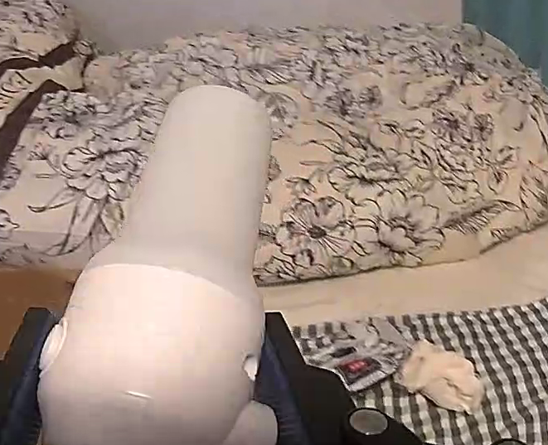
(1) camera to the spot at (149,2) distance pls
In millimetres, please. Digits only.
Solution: 1250
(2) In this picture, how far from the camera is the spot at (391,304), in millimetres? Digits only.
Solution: 643
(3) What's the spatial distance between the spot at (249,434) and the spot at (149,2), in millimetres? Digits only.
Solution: 1349
